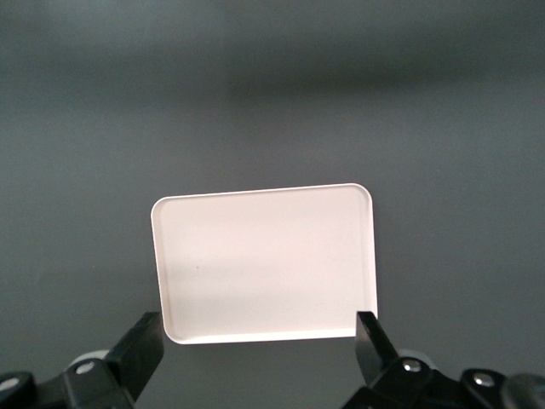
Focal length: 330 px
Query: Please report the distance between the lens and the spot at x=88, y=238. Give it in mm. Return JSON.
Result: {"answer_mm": 568}
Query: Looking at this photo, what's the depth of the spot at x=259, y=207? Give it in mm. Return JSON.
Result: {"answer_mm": 554}
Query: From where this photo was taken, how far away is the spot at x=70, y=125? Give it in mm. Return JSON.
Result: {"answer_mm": 551}
